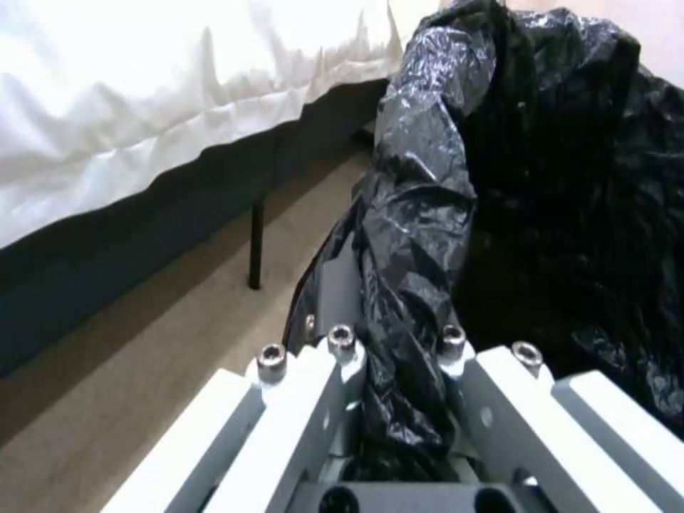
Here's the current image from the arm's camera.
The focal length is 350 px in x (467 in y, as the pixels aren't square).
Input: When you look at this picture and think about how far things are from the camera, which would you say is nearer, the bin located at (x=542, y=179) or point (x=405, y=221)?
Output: Out of the bin located at (x=542, y=179) and point (x=405, y=221), closest to the camera is point (x=405, y=221).
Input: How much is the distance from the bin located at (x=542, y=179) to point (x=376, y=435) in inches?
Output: The 3D distance between the bin located at (x=542, y=179) and point (x=376, y=435) comes to 6.2 inches.
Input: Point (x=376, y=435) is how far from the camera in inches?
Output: The camera is separated from point (x=376, y=435) by 3.5 inches.
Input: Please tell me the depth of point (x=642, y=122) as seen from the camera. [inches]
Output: Looking through the camera, point (x=642, y=122) is about 6.7 inches away.
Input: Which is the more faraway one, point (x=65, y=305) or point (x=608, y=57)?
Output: Of point (x=65, y=305) and point (x=608, y=57), the camera is farther from point (x=65, y=305).
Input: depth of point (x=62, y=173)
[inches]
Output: From the lens, point (x=62, y=173) is about 11.1 inches away.
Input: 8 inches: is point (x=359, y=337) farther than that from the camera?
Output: No.
